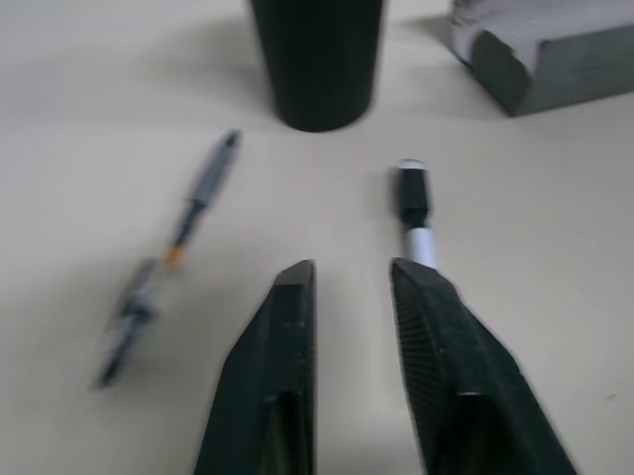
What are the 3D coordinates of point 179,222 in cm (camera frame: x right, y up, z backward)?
(-6.7, 0.9, -18.7)

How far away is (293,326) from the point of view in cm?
6.9

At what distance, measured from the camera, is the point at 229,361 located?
0.067 meters

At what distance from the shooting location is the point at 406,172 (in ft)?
0.611

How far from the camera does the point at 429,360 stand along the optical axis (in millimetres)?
67

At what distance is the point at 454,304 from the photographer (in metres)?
0.073

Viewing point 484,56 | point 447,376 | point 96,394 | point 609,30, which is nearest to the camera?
point 447,376

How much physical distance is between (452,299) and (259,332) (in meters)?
0.037

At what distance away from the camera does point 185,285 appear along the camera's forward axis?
0.165m

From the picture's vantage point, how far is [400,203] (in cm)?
17.8

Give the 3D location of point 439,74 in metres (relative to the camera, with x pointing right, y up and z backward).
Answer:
(0.077, 0.107, -0.250)

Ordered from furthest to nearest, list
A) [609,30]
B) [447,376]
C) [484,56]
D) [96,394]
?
[484,56] > [609,30] > [96,394] > [447,376]

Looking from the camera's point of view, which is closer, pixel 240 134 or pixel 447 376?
pixel 447 376

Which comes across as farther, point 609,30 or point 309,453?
point 609,30

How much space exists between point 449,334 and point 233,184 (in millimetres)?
157

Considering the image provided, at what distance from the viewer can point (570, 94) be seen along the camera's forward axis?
213 mm

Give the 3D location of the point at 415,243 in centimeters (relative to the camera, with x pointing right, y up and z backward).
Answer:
(4.1, -0.2, -16.6)

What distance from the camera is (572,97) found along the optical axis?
215mm

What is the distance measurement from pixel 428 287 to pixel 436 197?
120mm

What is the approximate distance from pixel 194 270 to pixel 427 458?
12.6 cm

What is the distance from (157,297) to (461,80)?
0.217 metres

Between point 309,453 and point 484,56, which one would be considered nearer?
point 309,453

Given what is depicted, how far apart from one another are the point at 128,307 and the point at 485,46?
0.234 metres
